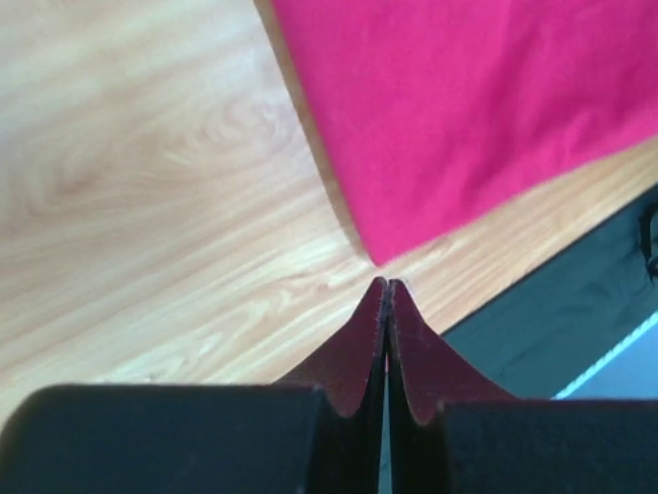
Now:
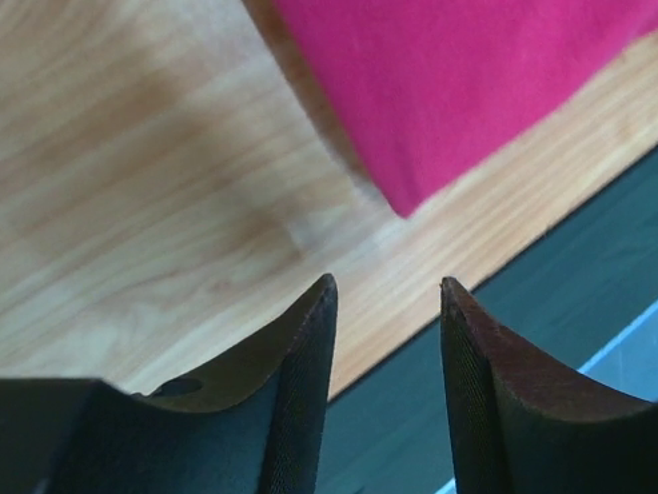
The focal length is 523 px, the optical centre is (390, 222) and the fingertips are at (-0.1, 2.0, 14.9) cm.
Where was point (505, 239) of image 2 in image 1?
[483, 286]
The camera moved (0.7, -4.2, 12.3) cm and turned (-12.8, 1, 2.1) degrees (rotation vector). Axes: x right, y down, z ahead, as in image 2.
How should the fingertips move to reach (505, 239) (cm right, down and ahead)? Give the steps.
In image 1: (483, 286)
Lens distortion: small
Without the rotation = (483, 286) rotated by (12.8, -1, -2.1) degrees = (474, 165)
Parallax in y = 165 - 239 = -74 px
Pixels from centre = 165 - 222 = -57 px
Depth = (focal length × move down - pixels from centre × move ahead) / parallax = (523 × (-4.2) - (-57) × 12.3) / (-74) = (-2196.6 - (-701.1)) / (-74) = -1495.5 / (-74) = 20.2 cm
Right of the camera = (x - centre x) × depth / focal length = (505 - 390) × 20.2 / 523 = 4.4 cm
Down from the camera = (y - centre y) × depth / focal length = (239 - 222) × 20.2 / 523 = 0.7 cm
Offset = (right, down, depth) - fingertips = (4.4, 0.7, 20.2) - (-0.1, 2.0, 14.9) = (4.5, -1.3, 5.3) cm
Between the fingers? no
